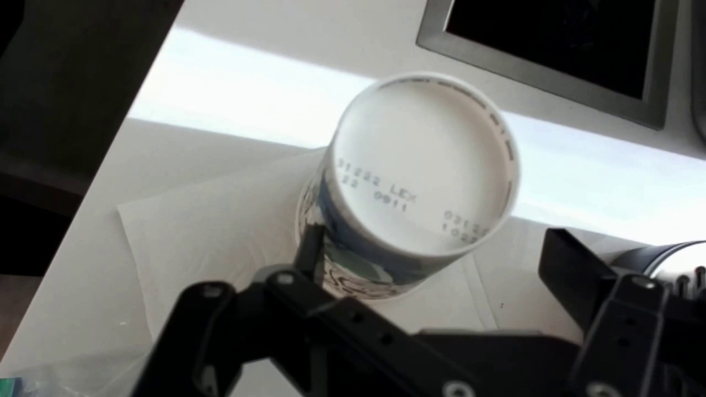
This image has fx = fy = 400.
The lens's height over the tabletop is 9.5 inches.
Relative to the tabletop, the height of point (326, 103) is 0.0 inches.
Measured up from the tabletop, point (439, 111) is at 4.9 inches.
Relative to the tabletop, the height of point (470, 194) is 4.9 inches.
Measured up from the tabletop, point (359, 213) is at 4.9 inches.
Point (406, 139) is 4.9 inches above the tabletop.
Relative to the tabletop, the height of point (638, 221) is 0.0 inches.
